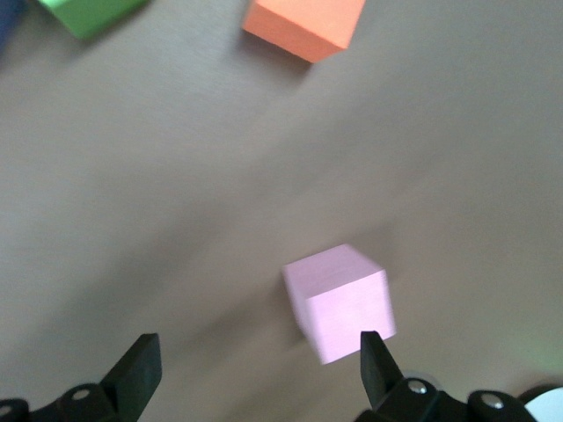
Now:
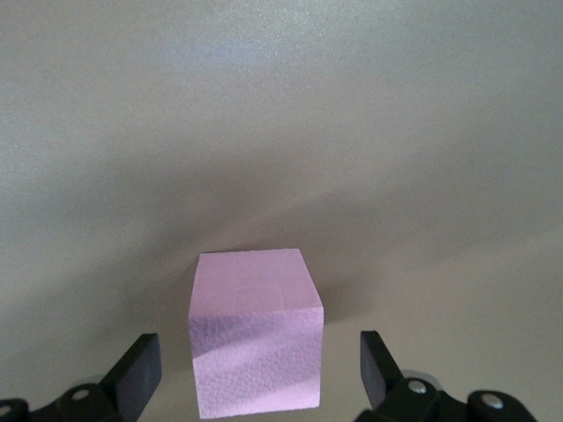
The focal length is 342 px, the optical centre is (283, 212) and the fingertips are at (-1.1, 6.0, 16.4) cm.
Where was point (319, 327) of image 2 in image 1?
[385, 283]
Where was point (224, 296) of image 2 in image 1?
[320, 282]
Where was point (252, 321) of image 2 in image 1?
[346, 290]
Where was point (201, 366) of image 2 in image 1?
[321, 329]
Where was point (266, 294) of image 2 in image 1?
[344, 273]
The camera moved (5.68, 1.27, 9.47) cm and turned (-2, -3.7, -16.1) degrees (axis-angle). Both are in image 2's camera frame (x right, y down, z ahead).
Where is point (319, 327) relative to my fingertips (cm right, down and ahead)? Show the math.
In image 1: (385, 283)
Lens distortion: small
With the camera's turn undone = (385, 283) rotated by (2, 3.7, 16.1) degrees = (386, 301)
Parallax in x = 386 - 319 = 67 px
Pixels from centre = 386 - 283 = 103 px
Depth = (focal length · move right - pixels from centre · move ahead) / parallax = (342 · 5.68 - 103 · 9.47) / 67 = (1942.56 - 975.41) / 67 = 967.15 / 67 = 14.4 cm
Right of the camera = (x - centre x) · depth / focal length = (319 - 283) · 14.4 / 342 = 1.5 cm
Down from the camera = (y - centre y) · depth / focal length = (327 - 212) · 14.4 / 342 = 4.8 cm
From the fingertips = (right, down, depth) - fingertips = (1.5, 4.8, 14.4) - (-1.1, 6.0, 16.4) = (2.6, -1.2, -2.0) cm
If I closed now, would that point be between the fingertips? maybe
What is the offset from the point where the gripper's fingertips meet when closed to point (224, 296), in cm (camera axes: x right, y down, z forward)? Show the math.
In image 1: (320, 282)
Lens distortion: small
With the camera's turn undone = (320, 282) rotated by (2, 3.7, 16.1) degrees = (323, 281)
Parallax in x = 323 - 224 = 99 px
Pixels from centre = 323 - 283 = 40 px
Depth = (focal length · move right - pixels from centre · move ahead) / parallax = (342 · 5.68 - 40 · 9.47) / 99 = (1942.56 - 378.8) / 99 = 1563.76 / 99 = 15.8 cm
Right of the camera = (x - centre x) · depth / focal length = (224 - 283) · 15.8 / 342 = -2.7 cm
Down from the camera = (y - centre y) · depth / focal length = (296 - 212) · 15.8 / 342 = 3.9 cm
From the fingertips = (right, down, depth) - fingertips = (-2.7, 3.9, 15.8) - (-1.1, 6.0, 16.4) = (-1.6, -2.1, -0.6) cm
If I closed now, would that point be between the fingertips? no
